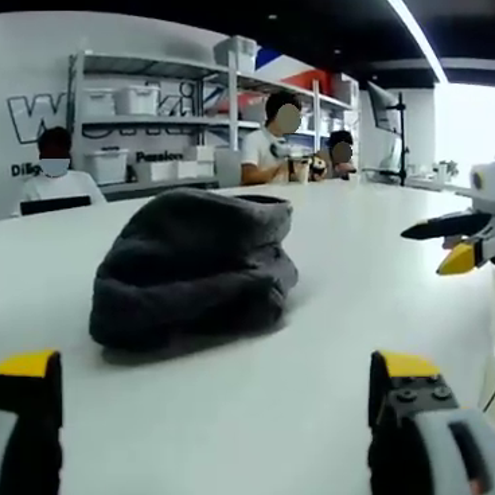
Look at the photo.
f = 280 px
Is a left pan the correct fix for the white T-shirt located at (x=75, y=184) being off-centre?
yes
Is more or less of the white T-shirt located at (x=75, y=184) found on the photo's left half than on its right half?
more
